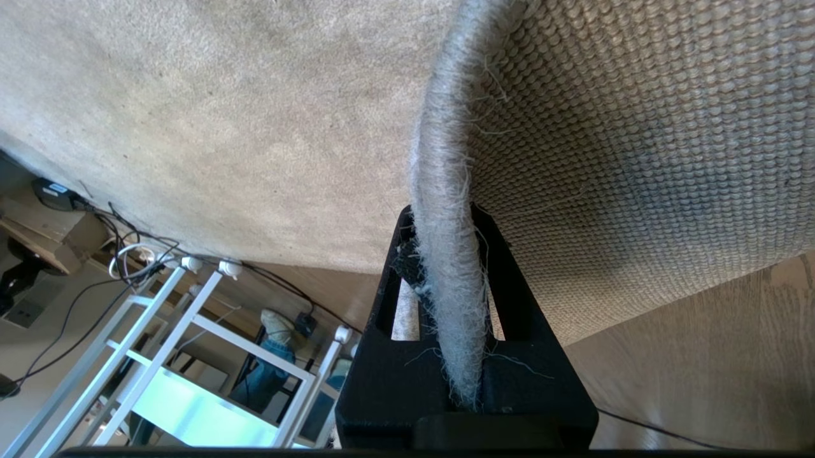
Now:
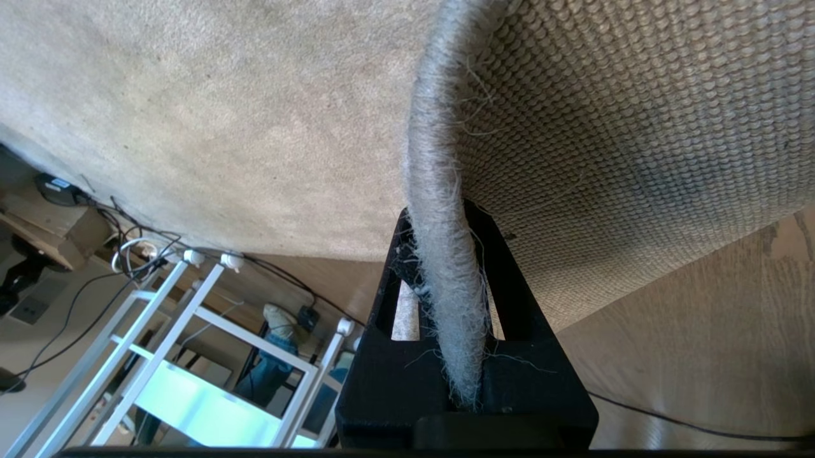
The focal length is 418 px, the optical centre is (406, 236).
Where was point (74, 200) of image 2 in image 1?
[71, 205]
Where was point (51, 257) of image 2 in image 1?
[47, 261]
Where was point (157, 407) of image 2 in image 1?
[153, 413]
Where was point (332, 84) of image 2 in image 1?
[335, 105]
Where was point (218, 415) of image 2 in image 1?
[213, 422]
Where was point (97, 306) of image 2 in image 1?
[92, 309]
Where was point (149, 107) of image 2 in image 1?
[150, 119]
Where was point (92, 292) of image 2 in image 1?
[87, 295]
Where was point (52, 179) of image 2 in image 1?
[50, 184]
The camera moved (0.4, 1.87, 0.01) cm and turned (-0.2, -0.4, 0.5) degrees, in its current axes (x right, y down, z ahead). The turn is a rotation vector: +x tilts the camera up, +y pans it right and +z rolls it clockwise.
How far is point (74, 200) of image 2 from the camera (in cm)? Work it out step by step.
In image 1: (71, 205)
Lens distortion: small
Corrected for the turn = (71, 205) rotated by (0.2, 0.4, -0.5) degrees = (75, 207)
Disparity in y = 207 − 200 = 7 px, too small to triangulate
Estimated depth ≈ 114.9 cm
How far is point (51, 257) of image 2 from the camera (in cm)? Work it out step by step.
In image 1: (47, 261)
Lens distortion: small
Corrected for the turn = (47, 261) rotated by (0.2, 0.4, -0.5) degrees = (52, 262)
Disparity in y = 262 − 257 = 5 px, too small to triangulate
Estimated depth ≈ 146.6 cm
